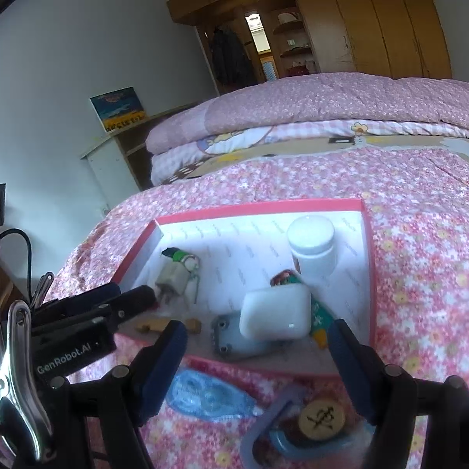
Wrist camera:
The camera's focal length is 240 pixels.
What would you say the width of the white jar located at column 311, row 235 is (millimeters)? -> 37 millimeters.
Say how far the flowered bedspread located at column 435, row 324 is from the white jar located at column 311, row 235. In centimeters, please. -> 13.0 centimeters.
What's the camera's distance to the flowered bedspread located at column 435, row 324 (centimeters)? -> 14.8 centimeters.
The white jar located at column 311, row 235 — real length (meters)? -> 0.055 meters.
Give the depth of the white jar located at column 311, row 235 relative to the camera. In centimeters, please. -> 19.1 centimeters.
